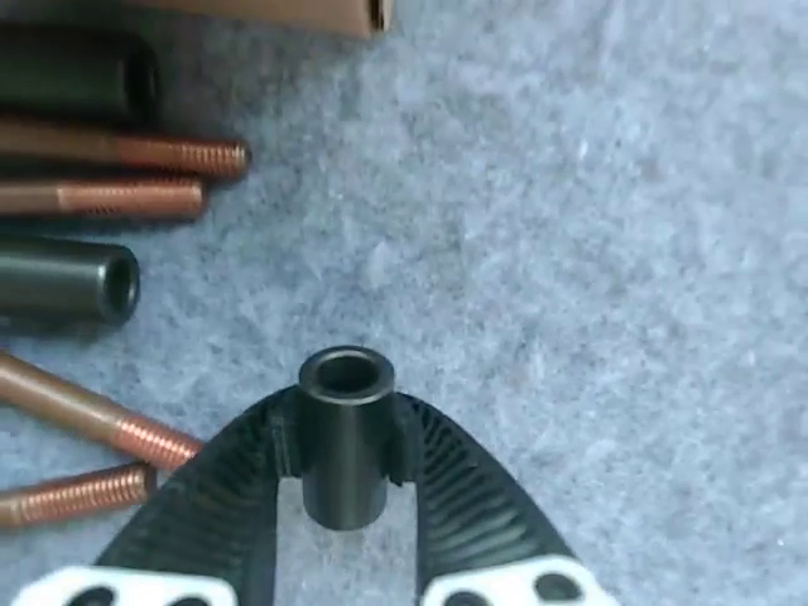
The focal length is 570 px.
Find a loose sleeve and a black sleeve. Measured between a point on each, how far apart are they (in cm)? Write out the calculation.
Loose sleeve: pixel (71, 279), depth ≈ 12.6 cm
Black sleeve: pixel (345, 443), depth ≈ 10.7 cm
Difference across the image ≈ 7.0 cm
Depth difference = 12.6 - 10.7 = 1.9 cm
Total distance = √(difference across the image² + depth difference²) = √(7.0² + 1.9²) = 7.3 cm
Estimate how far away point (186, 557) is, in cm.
7.9
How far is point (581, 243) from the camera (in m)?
0.135
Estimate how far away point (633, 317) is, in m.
0.136
